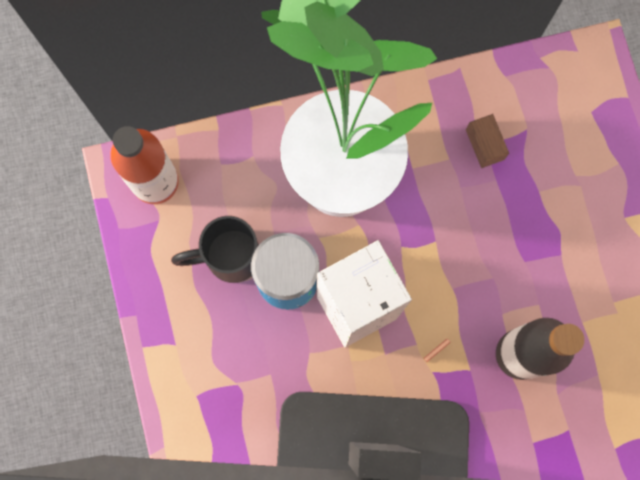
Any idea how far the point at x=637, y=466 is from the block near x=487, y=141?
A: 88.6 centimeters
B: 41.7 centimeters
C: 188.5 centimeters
B
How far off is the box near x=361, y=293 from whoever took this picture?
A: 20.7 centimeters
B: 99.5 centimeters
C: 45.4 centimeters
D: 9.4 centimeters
B
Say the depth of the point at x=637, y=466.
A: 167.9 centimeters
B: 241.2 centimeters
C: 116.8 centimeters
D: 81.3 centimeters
C
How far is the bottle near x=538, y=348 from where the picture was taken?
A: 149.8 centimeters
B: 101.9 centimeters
B
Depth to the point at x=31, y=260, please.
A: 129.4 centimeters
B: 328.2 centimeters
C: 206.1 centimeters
C
